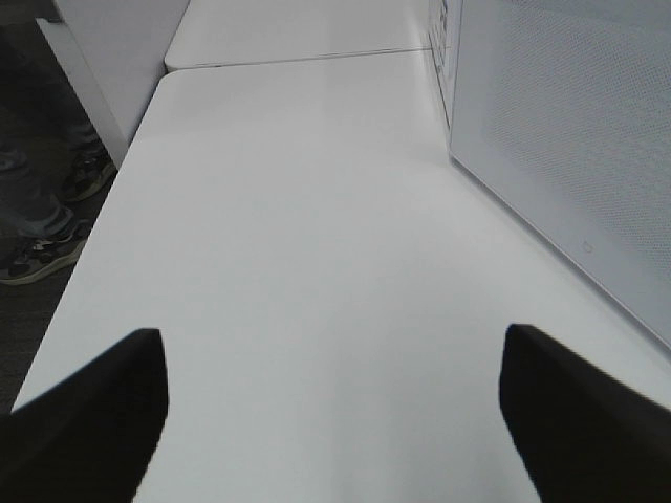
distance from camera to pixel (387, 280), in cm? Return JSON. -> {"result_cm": 43.2}
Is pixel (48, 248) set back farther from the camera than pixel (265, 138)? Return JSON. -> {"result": true}
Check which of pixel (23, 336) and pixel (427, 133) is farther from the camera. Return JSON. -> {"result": "pixel (23, 336)"}
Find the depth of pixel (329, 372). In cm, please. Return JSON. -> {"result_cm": 38.1}
